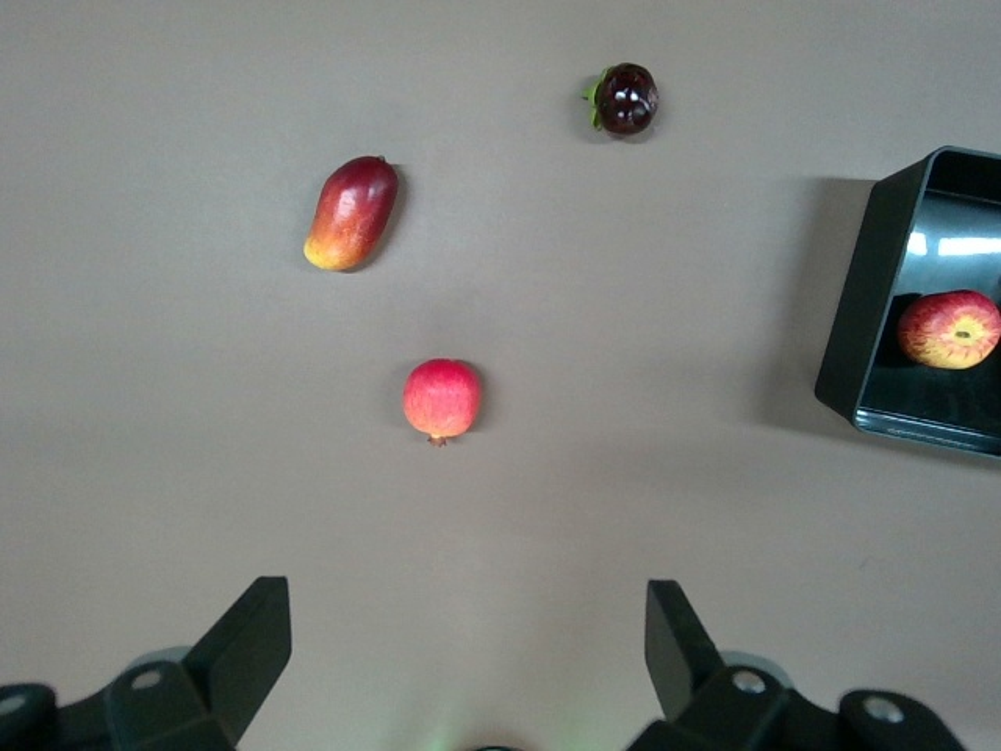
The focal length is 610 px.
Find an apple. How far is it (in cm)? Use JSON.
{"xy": [950, 330], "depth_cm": 53.9}
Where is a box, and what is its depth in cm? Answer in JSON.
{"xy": [876, 298], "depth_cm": 52.7}
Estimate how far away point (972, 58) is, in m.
0.561
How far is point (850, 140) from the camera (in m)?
0.579
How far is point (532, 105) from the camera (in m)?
0.593
